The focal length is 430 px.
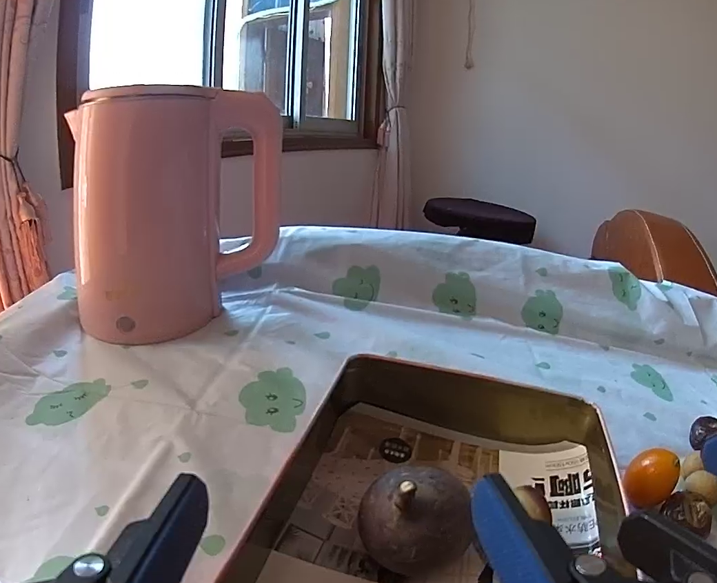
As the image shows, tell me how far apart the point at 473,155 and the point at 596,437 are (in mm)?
2451

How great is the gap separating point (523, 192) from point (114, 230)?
2422 millimetres

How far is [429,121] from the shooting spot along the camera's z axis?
244.0 cm

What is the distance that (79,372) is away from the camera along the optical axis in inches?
10.69

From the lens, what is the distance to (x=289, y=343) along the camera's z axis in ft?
1.092

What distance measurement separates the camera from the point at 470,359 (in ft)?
1.047

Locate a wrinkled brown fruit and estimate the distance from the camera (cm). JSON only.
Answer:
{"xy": [688, 515], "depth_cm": 15.3}

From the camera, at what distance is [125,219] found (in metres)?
0.294

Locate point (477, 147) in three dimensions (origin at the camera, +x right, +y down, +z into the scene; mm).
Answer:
(709, -887, 2376)

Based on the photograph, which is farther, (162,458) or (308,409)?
(308,409)

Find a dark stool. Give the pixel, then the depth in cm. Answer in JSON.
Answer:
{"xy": [478, 217], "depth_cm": 198.5}

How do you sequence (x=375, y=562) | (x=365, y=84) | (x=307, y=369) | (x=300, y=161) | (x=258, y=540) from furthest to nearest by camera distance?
(x=365, y=84), (x=300, y=161), (x=307, y=369), (x=375, y=562), (x=258, y=540)

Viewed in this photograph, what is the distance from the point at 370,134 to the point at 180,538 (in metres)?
2.394

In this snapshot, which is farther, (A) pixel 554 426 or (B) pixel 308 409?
(B) pixel 308 409

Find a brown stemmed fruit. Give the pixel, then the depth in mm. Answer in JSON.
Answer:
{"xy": [415, 521], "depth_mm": 137}

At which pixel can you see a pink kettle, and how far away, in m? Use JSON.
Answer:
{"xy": [163, 215], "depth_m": 0.308}

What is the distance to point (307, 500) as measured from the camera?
186 millimetres

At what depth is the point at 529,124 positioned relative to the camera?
2.206 m

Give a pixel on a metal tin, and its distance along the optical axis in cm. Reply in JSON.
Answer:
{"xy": [488, 397], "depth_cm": 22.6}

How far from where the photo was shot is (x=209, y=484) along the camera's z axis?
189 millimetres

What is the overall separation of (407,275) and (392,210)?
2020 millimetres

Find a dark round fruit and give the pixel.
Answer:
(708, 432)

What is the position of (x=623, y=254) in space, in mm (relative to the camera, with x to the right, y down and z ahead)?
(1082, -200, 1488)
